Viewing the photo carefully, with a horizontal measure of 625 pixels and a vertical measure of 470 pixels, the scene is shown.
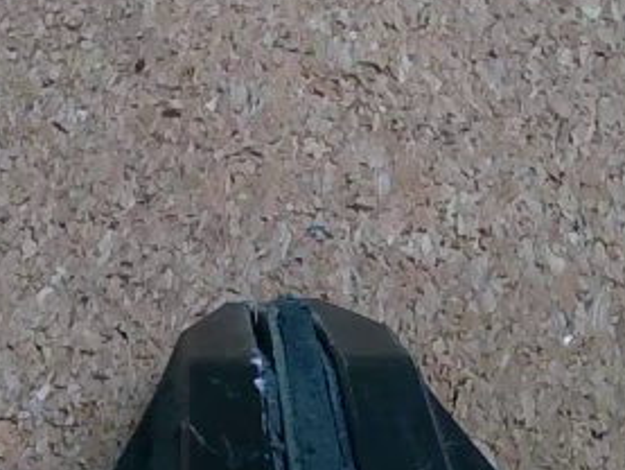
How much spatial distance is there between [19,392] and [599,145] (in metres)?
0.08

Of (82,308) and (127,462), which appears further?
(82,308)

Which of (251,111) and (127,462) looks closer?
(127,462)

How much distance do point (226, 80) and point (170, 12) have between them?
1.3 centimetres

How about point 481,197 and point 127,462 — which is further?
point 481,197

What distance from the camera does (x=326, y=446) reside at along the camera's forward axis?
0.228ft

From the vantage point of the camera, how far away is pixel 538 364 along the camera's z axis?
10.3cm

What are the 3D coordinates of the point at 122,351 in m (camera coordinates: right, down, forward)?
(-0.023, 0.014, 0.104)

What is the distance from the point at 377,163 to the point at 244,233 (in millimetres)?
18

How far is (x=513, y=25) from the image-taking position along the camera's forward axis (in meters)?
0.12

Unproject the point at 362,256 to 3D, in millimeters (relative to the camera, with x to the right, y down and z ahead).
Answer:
(6, 3, 108)

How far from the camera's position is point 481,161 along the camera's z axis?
0.368 feet

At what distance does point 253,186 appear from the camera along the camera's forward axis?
0.11m

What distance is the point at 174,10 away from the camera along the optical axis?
0.391ft

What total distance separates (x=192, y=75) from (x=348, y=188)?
1.00 inches

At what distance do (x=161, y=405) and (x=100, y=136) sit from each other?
0.05 metres

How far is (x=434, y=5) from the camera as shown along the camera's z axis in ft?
0.39

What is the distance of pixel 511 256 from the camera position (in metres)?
0.11

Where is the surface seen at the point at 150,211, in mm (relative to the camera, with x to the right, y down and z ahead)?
(-20, -3, 110)

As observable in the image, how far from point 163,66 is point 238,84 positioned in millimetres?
10

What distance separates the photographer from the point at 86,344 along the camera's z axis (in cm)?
10.4
